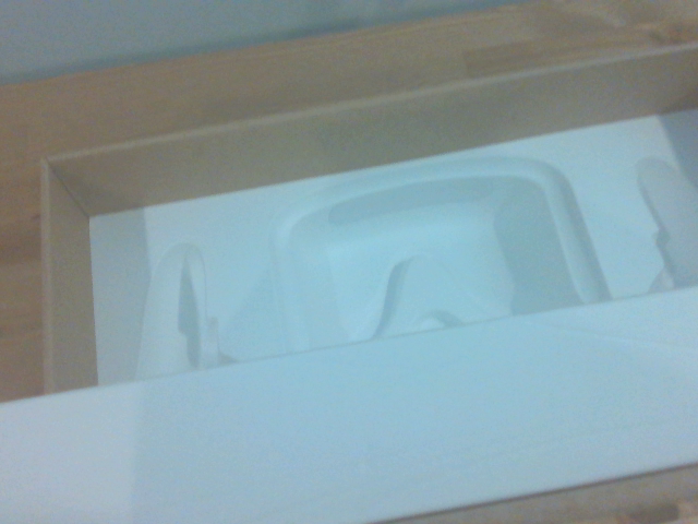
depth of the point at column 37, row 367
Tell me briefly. I'd estimate 44.3 centimetres.
